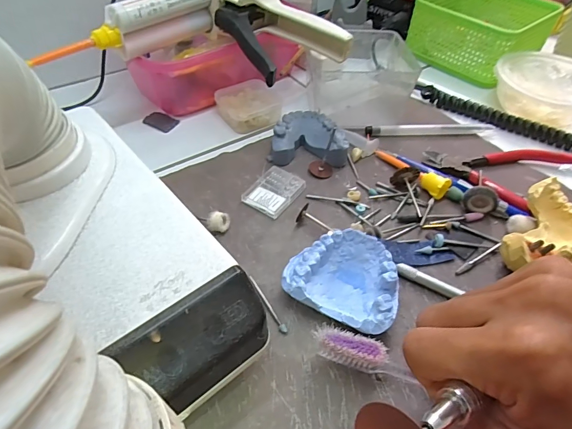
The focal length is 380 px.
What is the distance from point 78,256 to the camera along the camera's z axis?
0.19m

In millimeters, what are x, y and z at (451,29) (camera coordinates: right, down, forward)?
(189, -211, 440)

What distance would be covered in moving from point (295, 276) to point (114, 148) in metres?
0.14

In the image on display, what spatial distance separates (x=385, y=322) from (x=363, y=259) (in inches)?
1.80

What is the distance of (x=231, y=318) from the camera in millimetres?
178

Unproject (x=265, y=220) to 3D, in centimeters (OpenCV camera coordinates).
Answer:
(-1.6, 0.5, 29.5)

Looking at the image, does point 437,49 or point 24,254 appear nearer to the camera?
point 24,254

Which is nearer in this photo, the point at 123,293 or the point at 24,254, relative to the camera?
the point at 24,254

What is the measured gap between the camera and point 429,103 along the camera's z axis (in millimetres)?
410

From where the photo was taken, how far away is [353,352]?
0.20 m

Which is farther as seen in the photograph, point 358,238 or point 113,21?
point 113,21

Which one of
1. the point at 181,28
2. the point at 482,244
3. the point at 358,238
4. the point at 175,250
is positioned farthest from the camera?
the point at 181,28

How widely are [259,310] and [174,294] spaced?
41 millimetres

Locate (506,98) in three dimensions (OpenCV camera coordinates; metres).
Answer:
(0.223, -0.118, 0.391)

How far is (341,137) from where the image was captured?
0.33 m

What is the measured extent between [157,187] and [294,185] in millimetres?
125

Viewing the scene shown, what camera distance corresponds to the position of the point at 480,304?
155mm

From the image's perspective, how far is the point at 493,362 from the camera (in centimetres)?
13.1

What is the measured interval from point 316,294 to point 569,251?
0.16 m

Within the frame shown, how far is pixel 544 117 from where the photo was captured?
373mm

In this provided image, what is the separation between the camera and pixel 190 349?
0.17m

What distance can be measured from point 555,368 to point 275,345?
0.14 m

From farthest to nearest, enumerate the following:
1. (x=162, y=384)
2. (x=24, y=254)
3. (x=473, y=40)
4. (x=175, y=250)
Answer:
1. (x=473, y=40)
2. (x=175, y=250)
3. (x=162, y=384)
4. (x=24, y=254)
